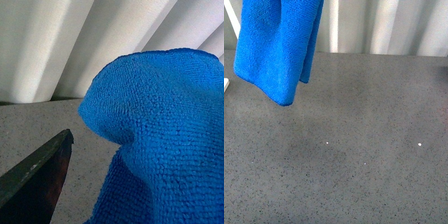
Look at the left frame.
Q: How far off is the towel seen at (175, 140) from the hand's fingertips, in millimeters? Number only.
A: 9
